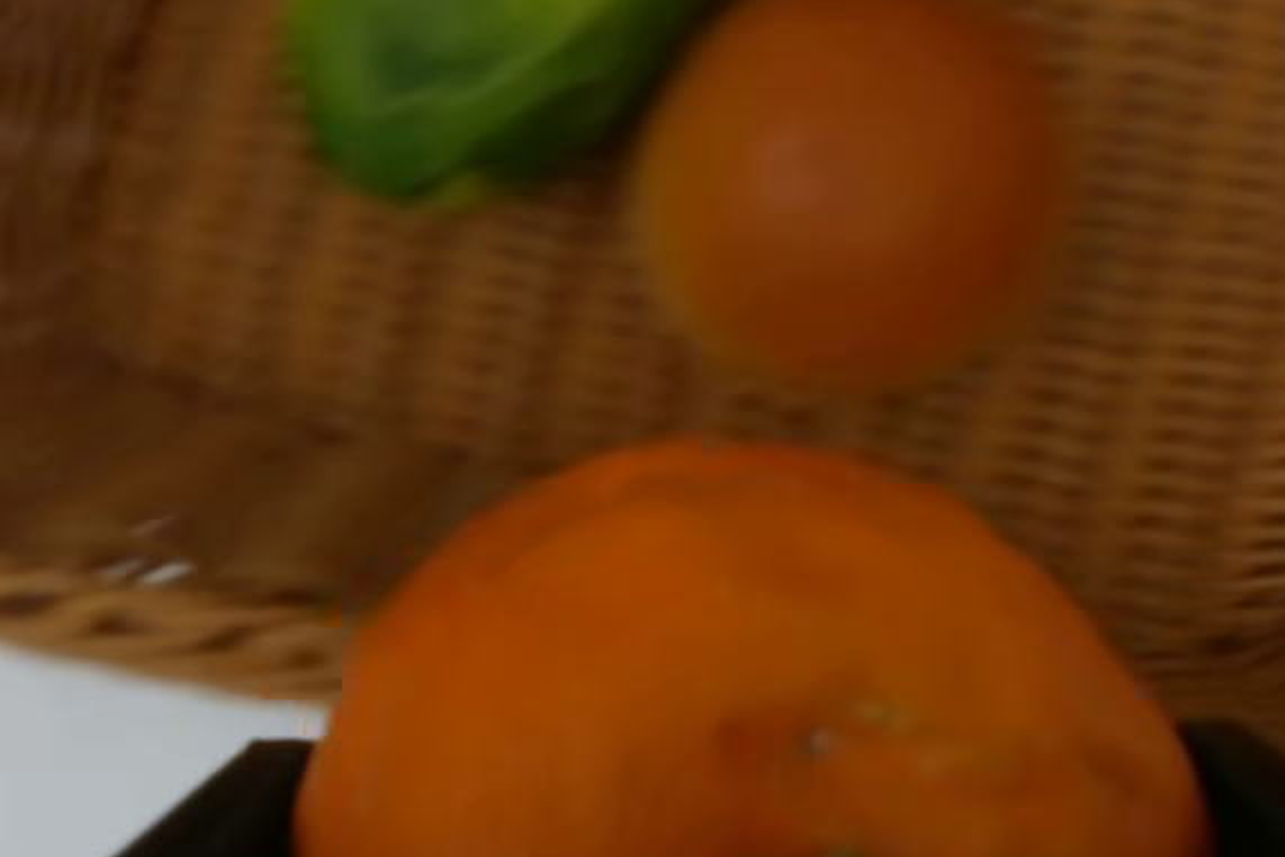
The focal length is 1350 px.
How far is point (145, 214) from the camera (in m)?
0.243
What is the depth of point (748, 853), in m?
0.091
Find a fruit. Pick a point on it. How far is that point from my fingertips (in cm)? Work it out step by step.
Where the fingertips would meet: at (751, 805), depth ≈ 12.0 cm
Fruit: at (845, 183), depth ≈ 19.2 cm
Ahead = object depth - fingertip depth = 19.2 - 12.0 = 7.2 cm
Right of the fingertips ≈ 1.6 cm
Down from the fingertips ≈ -6.9 cm
Total distance = √(ahead² + right² + down²) = √(7.2² + 1.6² + (-6.9)²) = 10.1 cm
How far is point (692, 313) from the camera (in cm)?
20.5
